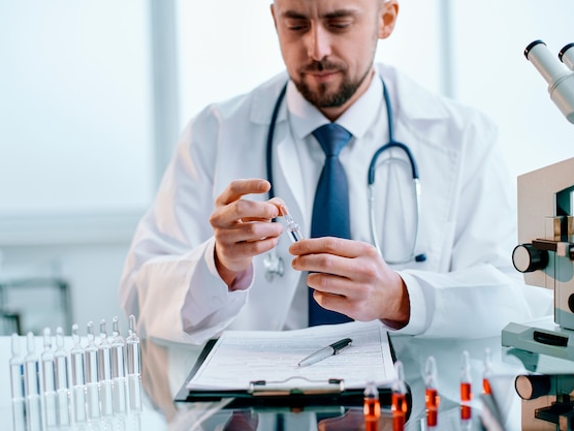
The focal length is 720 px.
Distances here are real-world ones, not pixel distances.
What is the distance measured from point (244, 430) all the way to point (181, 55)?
133 inches

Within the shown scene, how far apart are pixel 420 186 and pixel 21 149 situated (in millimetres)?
2921

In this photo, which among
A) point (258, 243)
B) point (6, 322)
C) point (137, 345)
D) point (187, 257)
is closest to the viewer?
point (137, 345)

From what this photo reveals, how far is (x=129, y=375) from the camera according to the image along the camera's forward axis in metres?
1.21

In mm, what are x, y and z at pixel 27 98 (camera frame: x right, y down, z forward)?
(-1497, -673, 4125)

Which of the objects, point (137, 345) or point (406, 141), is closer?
point (137, 345)

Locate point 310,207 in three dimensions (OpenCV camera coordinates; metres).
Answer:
(0.06, -0.02, 1.92)

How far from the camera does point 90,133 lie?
4.14 meters

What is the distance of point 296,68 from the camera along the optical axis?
73.8 inches

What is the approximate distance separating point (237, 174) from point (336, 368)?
95 centimetres

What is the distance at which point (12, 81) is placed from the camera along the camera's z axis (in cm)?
413

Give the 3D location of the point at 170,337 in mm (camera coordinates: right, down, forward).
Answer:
(-263, 276, 1624)

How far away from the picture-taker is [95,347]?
3.76ft

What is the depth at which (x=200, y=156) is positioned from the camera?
2.07 meters

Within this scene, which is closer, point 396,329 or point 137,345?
point 137,345

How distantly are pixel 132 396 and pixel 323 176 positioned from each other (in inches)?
36.4

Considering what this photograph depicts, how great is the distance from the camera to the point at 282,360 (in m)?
1.24

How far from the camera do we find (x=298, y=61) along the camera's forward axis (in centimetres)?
185

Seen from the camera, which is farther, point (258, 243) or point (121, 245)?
point (121, 245)

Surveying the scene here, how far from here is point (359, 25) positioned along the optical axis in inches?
72.3

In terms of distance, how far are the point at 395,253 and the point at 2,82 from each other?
10.2 ft

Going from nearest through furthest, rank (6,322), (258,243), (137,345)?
(137,345), (258,243), (6,322)

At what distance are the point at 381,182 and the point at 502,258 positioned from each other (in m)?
0.37
